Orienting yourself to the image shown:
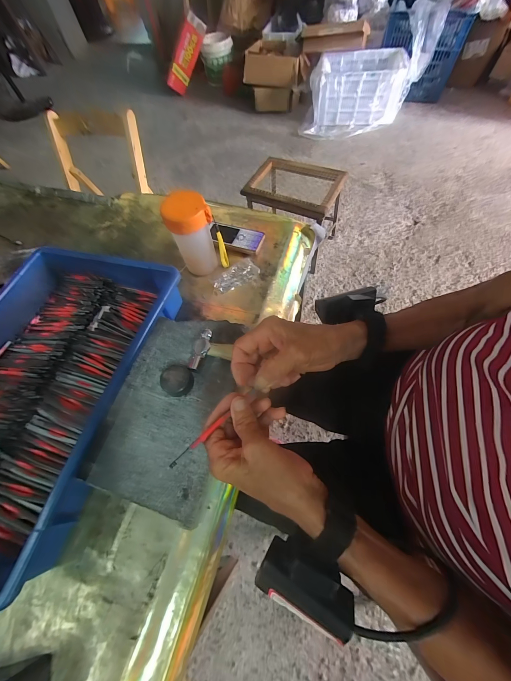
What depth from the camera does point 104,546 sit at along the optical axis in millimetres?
312

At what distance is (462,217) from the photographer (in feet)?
4.090

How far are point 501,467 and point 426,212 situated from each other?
4.805ft

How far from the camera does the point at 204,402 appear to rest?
1.083 ft

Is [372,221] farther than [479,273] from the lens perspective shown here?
Yes

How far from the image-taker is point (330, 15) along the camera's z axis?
161.7 centimetres

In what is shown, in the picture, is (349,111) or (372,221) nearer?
(372,221)

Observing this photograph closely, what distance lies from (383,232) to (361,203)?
234mm

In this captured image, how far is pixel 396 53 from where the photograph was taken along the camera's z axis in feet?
5.439

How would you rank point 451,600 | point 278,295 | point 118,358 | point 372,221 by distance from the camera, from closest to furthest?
point 451,600 < point 118,358 < point 278,295 < point 372,221

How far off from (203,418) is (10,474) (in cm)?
25.7

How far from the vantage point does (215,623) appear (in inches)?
25.82

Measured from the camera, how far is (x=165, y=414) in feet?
1.071

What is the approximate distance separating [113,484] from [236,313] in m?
0.294

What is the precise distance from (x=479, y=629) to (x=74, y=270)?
65.4 cm

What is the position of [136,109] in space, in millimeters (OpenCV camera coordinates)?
(-881, -1712, 1939)

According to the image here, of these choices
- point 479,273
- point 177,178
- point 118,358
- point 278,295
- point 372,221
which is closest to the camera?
point 118,358

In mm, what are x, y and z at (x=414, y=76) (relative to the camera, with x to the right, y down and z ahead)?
(992, -1642, 1630)

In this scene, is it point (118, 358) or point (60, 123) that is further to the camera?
point (60, 123)

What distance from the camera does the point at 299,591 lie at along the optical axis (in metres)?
0.188

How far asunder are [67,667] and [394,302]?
120.9cm

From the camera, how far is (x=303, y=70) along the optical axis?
1.705 m

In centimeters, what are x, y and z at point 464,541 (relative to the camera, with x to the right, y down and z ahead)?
(16.6, 15.9, 20.8)
